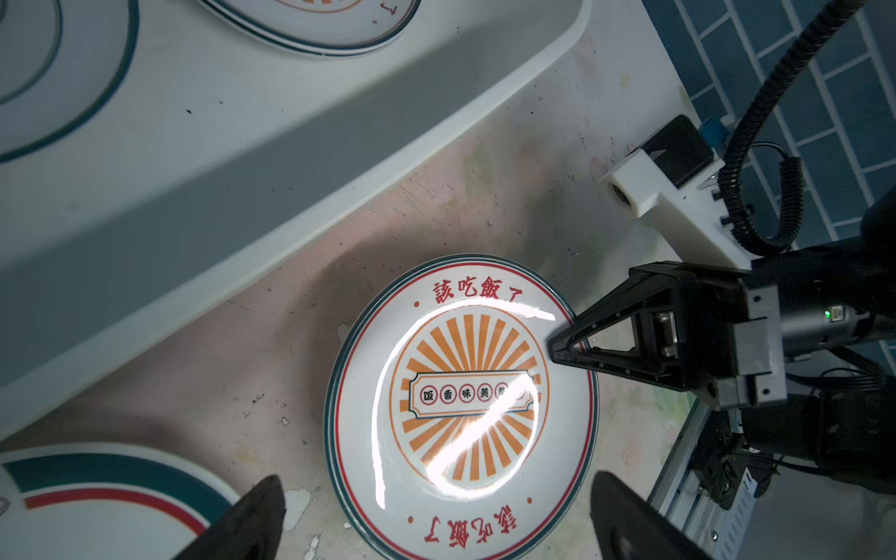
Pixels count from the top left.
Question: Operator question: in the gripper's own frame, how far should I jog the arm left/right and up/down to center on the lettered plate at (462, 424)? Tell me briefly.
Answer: You'd move 0.018 m right and 0.064 m down.

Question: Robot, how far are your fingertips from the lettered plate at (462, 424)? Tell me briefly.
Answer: 0.107 m away.

